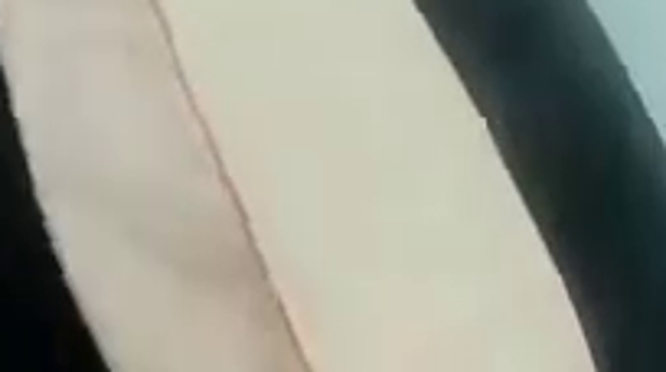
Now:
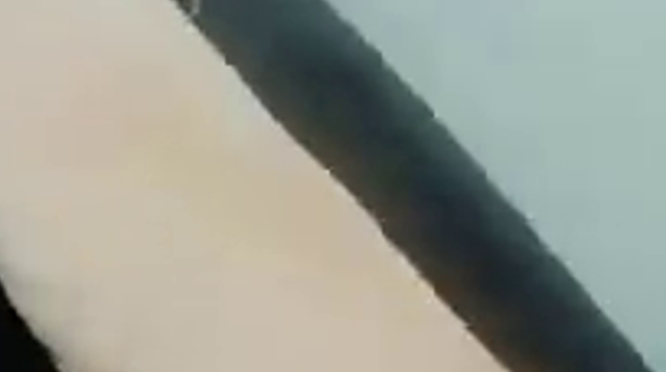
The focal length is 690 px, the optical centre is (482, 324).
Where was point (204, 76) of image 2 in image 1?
[390, 7]
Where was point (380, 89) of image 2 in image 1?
[553, 4]
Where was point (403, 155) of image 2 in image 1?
[556, 70]
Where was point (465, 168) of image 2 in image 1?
[614, 83]
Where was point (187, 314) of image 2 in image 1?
[345, 201]
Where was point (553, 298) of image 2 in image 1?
[657, 211]
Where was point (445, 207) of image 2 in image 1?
[580, 120]
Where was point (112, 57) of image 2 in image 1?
out of view
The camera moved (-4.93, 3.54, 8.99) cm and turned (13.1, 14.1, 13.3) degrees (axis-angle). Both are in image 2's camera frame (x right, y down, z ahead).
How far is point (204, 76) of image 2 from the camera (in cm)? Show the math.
In image 1: (390, 7)
Lens distortion: too large to triangulate
Depth ≈ 25.6 cm
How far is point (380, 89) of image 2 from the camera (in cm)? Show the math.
In image 1: (553, 4)
Lens distortion: too large to triangulate
Depth ≈ 45.6 cm
